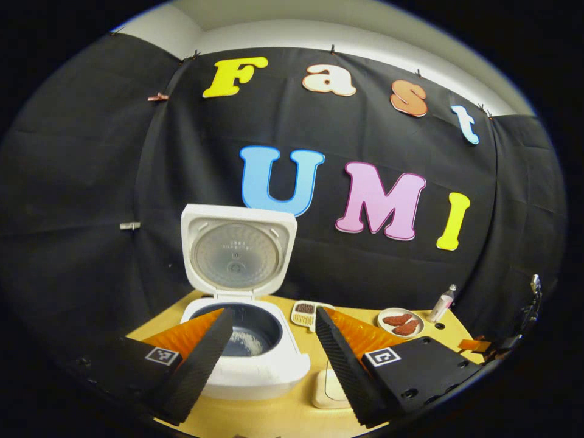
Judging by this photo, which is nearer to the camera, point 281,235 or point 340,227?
point 281,235

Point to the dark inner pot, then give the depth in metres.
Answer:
(246, 336), 0.434 metres

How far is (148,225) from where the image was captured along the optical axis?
737mm

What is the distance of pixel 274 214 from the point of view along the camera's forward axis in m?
0.41

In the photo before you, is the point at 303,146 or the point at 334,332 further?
the point at 303,146

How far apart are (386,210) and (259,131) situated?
63.6 centimetres

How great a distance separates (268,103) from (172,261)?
955 millimetres

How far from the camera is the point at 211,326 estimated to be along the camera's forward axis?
10.3 centimetres

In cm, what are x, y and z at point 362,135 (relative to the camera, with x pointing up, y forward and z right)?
(37.3, 67.0, 28.5)

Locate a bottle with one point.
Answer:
[443, 303]

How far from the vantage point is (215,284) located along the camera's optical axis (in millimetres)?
429

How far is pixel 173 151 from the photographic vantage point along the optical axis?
72.7 cm

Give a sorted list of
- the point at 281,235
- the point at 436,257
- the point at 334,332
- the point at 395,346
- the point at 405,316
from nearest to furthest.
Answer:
the point at 395,346
the point at 334,332
the point at 281,235
the point at 405,316
the point at 436,257

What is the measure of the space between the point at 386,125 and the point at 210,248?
0.80 meters

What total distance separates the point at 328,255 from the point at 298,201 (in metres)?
0.28

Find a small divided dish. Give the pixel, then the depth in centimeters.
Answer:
(306, 314), 62.2 centimeters

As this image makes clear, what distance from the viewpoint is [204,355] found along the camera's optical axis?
73 mm

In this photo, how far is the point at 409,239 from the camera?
719 millimetres

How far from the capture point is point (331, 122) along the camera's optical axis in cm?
69.0

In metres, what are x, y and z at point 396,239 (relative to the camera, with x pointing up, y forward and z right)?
(-0.093, 0.728, 0.442)
